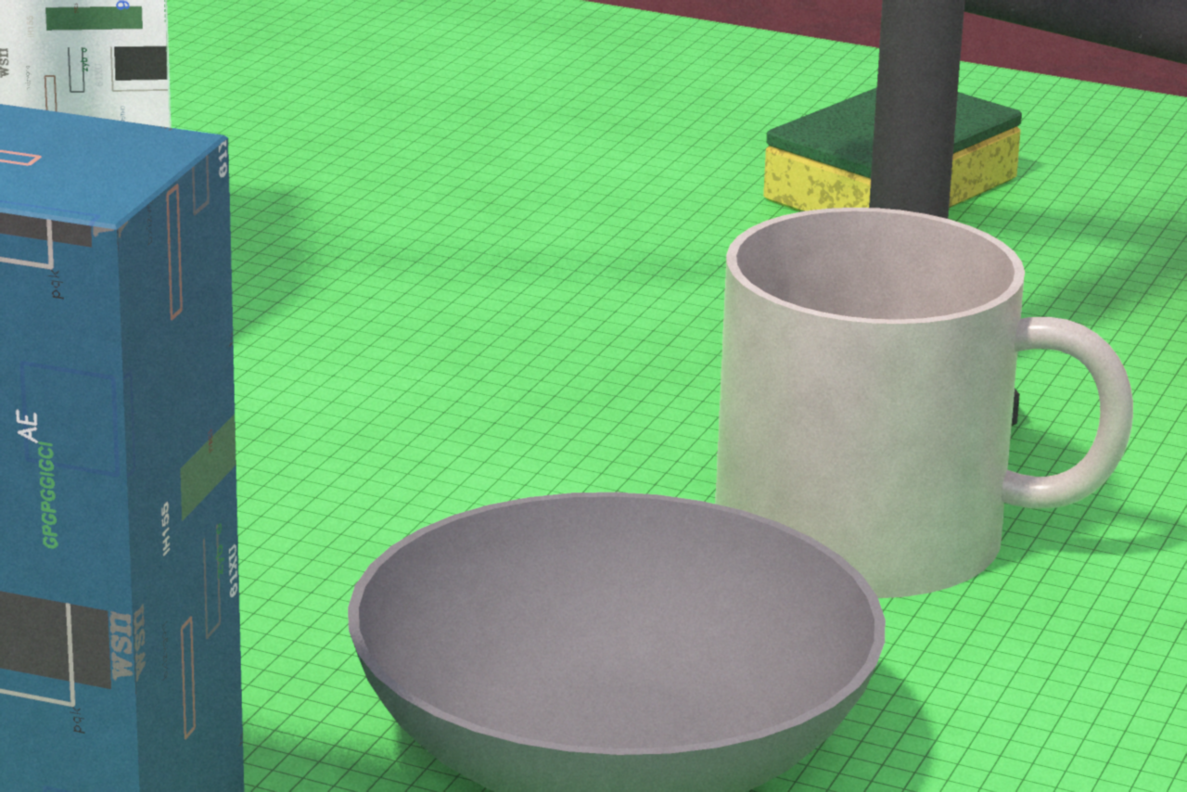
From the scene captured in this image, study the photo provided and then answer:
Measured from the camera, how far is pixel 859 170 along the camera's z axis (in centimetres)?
124.5

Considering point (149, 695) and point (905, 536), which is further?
point (905, 536)

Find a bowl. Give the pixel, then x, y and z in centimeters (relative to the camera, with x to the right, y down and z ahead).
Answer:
[615,643], at (0.6, 7.1, 94.6)

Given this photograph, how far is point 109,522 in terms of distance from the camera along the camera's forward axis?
745 millimetres

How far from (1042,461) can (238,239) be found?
1.089 ft

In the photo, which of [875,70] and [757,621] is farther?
[875,70]

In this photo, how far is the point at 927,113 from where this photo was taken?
107.1 cm

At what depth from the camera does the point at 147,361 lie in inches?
29.13

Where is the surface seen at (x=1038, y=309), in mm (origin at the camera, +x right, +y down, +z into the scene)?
(162, -32, 1194)

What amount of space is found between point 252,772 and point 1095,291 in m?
0.445

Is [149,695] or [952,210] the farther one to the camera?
[952,210]

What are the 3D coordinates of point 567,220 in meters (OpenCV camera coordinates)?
(-0.010, -0.068, 1.260)

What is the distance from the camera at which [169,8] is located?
1477 millimetres

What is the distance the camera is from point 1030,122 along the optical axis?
1371mm

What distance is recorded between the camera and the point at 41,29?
1060 millimetres

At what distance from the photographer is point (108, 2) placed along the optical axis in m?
1.059

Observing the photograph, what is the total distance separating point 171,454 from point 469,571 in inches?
7.65

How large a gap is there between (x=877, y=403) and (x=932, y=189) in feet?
0.465
